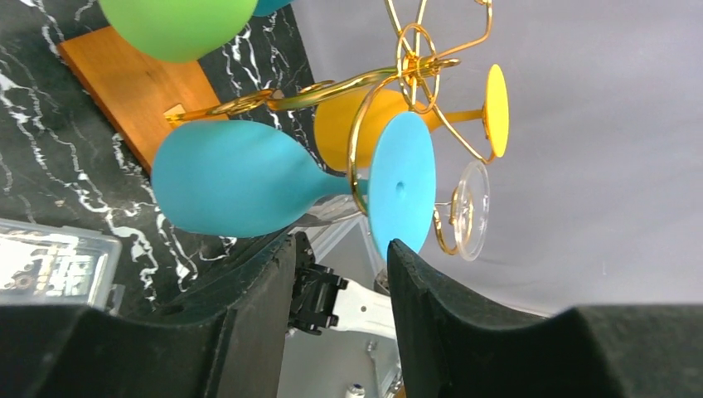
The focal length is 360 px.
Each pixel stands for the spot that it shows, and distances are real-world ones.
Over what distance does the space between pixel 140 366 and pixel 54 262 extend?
1.174 ft

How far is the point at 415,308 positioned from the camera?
0.281 ft

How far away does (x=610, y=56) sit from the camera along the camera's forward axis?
1.384 feet

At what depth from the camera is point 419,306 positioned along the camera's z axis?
0.269 feet

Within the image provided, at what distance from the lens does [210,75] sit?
1.515 ft

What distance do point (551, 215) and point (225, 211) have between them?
0.523m

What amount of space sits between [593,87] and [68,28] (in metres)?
0.588

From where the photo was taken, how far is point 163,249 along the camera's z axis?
0.427 meters

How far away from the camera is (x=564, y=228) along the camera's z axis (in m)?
0.558

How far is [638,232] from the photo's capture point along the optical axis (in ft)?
1.644

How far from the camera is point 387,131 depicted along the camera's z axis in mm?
158

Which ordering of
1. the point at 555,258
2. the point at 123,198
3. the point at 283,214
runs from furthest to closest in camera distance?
the point at 555,258 > the point at 123,198 > the point at 283,214

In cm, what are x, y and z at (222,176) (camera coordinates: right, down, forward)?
(-7.1, -1.5, 20.7)

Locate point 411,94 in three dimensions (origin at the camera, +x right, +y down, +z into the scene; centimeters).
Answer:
(4.4, -7.0, 23.5)

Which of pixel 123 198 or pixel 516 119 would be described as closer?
pixel 123 198

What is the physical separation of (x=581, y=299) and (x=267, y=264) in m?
0.669

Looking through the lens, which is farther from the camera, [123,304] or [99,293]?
[123,304]

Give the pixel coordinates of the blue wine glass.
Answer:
(232, 178)
